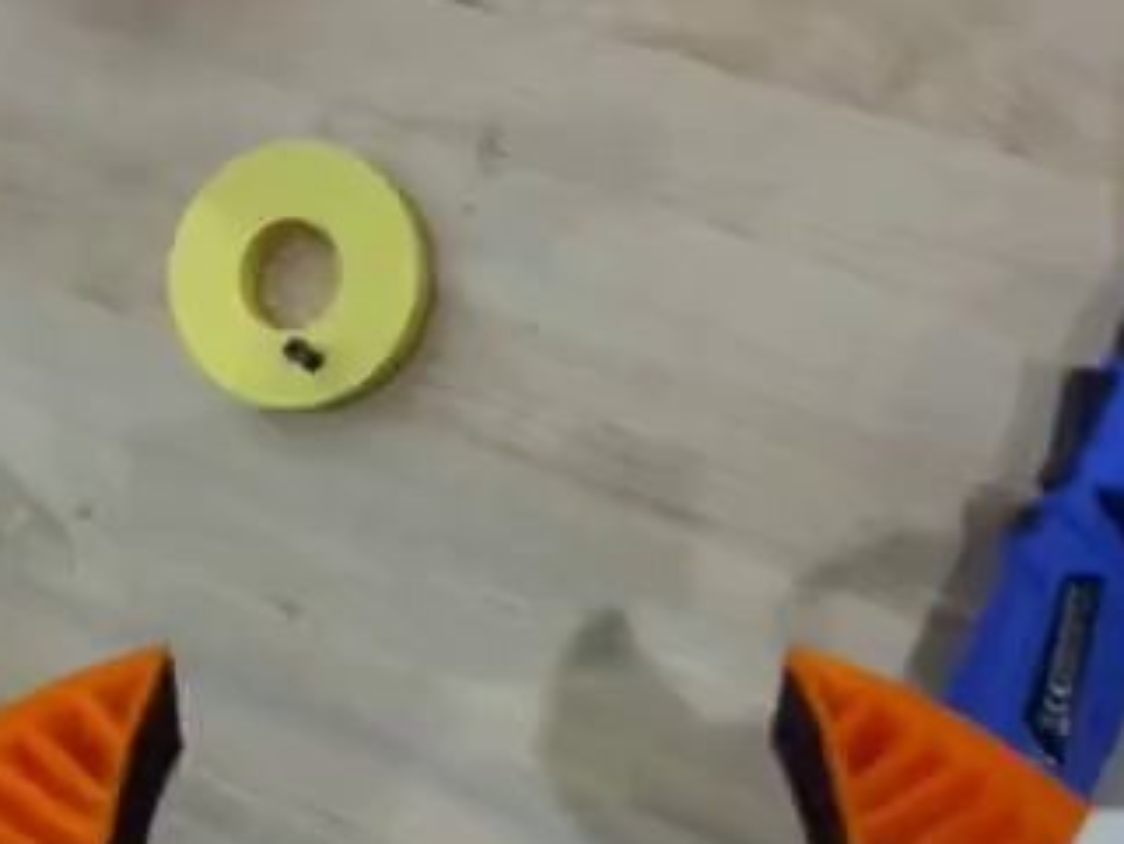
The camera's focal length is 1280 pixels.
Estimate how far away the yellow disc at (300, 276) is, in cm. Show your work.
Actual size ≈ 8.6 cm
Opposite edges: (206, 371), (389, 187)
Size in the image = √((389 − 206)² + (371 − 187)²) = 260 px
Distance from the camera = focal length × actual size ÷ size in the image = 1280 × 8.6 ÷ 260 = 42.3 cm
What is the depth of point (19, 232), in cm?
46.9
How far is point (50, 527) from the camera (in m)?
0.47
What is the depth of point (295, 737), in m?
0.45
